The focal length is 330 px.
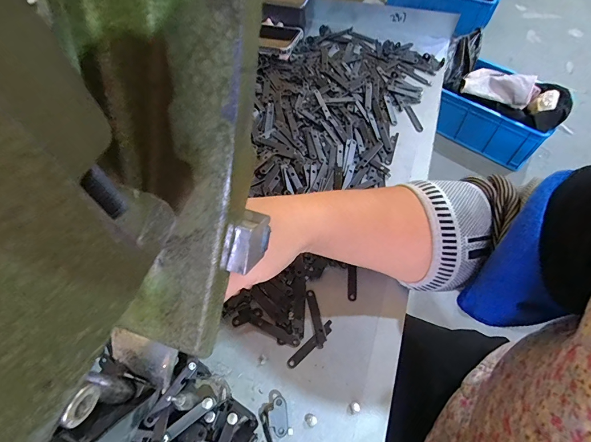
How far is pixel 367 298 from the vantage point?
32.3cm

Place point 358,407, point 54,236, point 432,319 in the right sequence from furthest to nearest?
point 432,319 → point 358,407 → point 54,236

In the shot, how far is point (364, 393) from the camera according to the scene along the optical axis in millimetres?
282

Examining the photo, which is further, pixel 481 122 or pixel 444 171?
pixel 444 171

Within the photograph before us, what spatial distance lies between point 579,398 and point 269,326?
221 mm

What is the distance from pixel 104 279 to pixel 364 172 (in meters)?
0.35

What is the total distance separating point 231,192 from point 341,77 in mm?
428

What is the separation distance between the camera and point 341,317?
31.5cm

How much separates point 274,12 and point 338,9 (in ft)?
0.37

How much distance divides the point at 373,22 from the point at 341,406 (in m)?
0.57

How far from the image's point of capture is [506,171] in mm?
1427

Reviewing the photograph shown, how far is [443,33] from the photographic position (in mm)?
534

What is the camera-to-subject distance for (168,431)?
0.25 meters

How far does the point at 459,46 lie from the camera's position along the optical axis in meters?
1.49

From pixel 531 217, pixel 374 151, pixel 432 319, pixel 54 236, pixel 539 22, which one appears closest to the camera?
pixel 54 236

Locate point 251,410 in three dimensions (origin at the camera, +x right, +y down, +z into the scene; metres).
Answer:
(-0.037, 0.157, 0.276)

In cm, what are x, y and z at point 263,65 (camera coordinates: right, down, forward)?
(-4.7, -23.3, 49.8)

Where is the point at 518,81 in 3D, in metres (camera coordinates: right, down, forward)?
(0.862, -0.540, 1.285)

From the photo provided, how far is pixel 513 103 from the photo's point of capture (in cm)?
130.7

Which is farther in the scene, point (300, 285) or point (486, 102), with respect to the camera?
point (486, 102)

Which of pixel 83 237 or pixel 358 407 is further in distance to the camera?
pixel 358 407

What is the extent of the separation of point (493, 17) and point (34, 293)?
2381 mm

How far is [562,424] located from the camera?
0.19 meters
